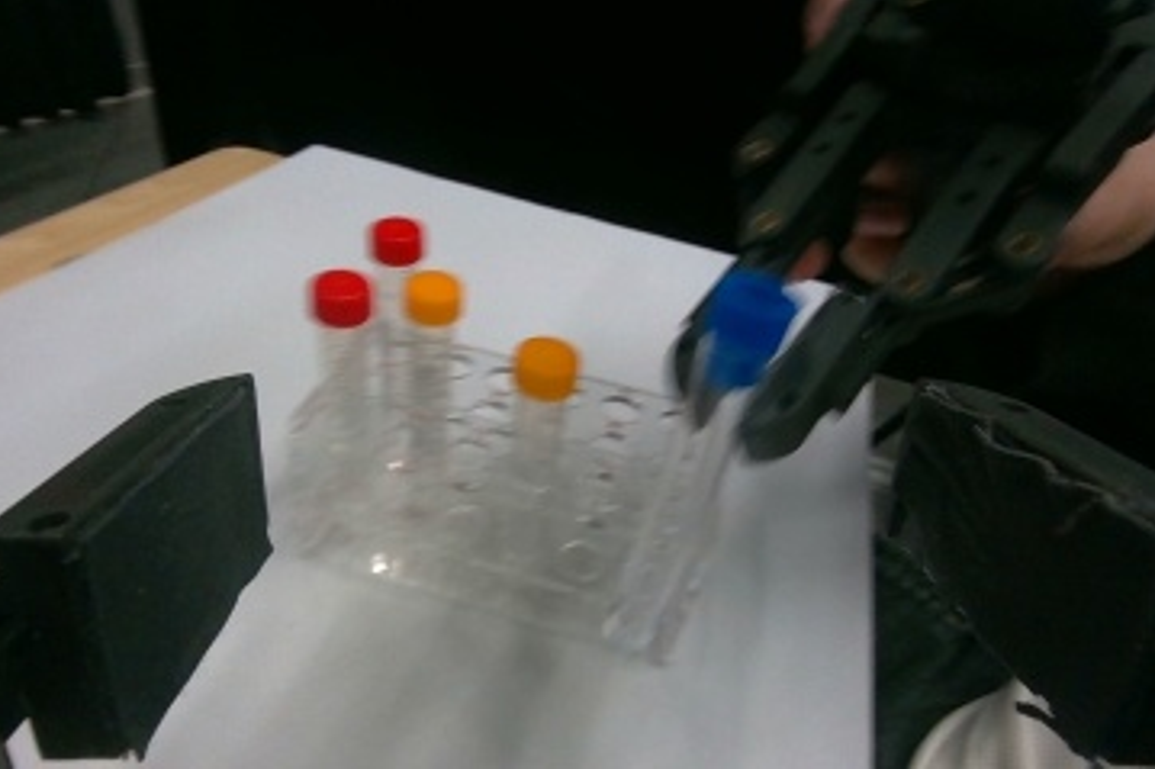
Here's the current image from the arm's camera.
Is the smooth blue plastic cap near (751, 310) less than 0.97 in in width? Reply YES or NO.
YES
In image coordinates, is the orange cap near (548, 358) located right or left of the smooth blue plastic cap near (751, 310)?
Left
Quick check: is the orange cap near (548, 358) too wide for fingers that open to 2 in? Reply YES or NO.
NO
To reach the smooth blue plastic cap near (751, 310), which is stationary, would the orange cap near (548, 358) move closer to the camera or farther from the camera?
Closer
